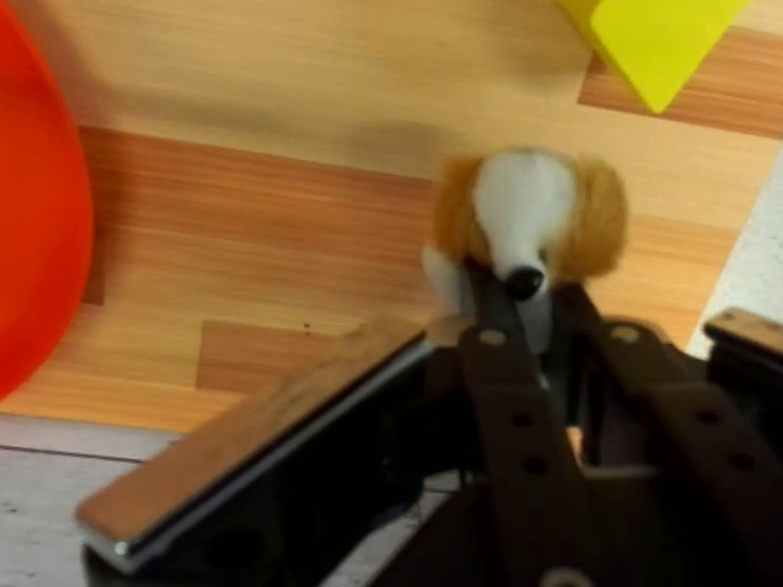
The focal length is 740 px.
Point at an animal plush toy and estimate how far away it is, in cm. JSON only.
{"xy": [526, 205], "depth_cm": 16.1}
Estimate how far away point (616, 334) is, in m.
0.13
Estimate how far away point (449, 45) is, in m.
0.20
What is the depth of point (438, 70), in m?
0.20
